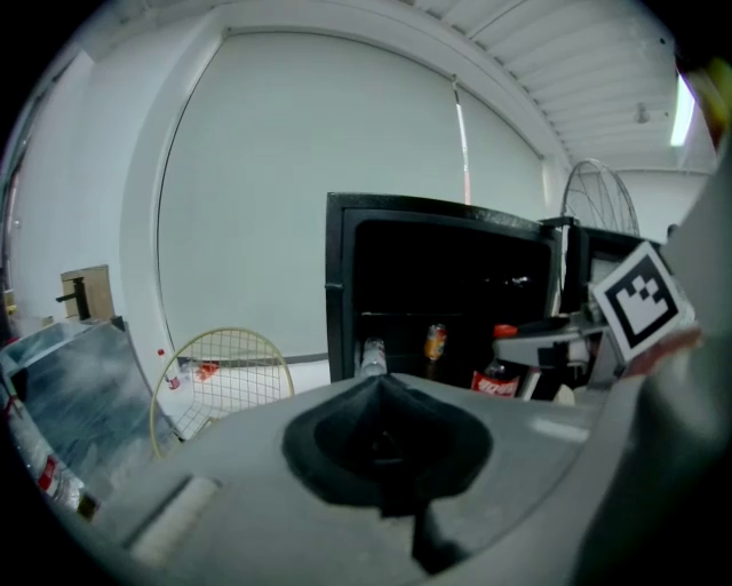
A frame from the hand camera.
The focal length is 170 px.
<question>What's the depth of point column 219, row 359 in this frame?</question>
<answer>Depth: 67 centimeters.</answer>
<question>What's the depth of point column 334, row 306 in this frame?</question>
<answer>Depth: 21 centimeters.</answer>
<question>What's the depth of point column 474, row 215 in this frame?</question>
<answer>Depth: 19 centimeters.</answer>
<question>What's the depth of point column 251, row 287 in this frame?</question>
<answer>Depth: 68 centimeters.</answer>
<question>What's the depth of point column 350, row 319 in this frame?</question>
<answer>Depth: 21 centimeters.</answer>
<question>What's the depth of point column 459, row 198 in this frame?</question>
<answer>Depth: 95 centimeters.</answer>
